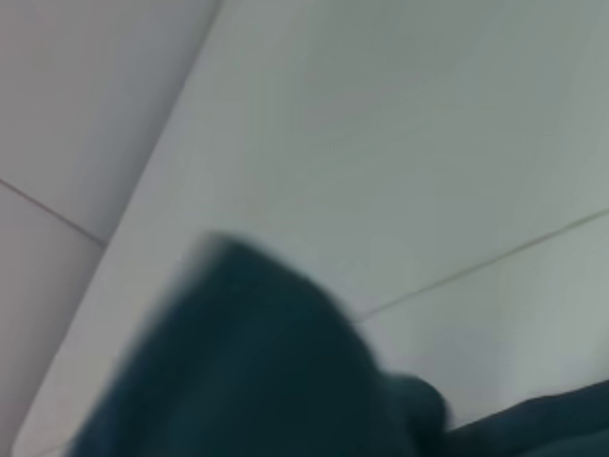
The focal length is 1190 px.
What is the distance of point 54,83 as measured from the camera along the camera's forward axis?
1.068 metres

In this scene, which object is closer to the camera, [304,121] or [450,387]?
[450,387]

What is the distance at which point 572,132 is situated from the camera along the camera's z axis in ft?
1.720

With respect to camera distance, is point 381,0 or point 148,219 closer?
point 381,0

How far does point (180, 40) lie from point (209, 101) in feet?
0.445

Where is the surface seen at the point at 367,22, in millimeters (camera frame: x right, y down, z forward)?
(43, -144, 828)

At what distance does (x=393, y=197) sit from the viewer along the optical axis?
25.14 inches

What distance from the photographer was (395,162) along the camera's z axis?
2.178 ft

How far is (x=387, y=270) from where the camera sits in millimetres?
599

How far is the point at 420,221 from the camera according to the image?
59.8cm

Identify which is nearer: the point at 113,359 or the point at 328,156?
the point at 328,156

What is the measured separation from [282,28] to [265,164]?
18.9 cm

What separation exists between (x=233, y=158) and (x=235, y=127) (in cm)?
4.8

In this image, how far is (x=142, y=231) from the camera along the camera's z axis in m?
0.984

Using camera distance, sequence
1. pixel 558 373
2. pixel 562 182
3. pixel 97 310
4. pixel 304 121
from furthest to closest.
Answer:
pixel 97 310 → pixel 304 121 → pixel 562 182 → pixel 558 373

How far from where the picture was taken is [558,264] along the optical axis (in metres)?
0.477

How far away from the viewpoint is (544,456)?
39.6 cm

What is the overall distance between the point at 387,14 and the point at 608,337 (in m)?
0.422

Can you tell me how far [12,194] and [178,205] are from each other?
0.548 feet

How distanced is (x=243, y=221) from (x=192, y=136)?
23.6cm

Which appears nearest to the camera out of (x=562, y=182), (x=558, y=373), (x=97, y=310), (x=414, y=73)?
(x=558, y=373)

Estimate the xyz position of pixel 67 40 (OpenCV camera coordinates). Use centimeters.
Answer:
(-20.7, -16.7, 108.2)

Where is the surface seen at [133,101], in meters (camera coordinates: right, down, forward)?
(-0.155, -0.117, 1.113)
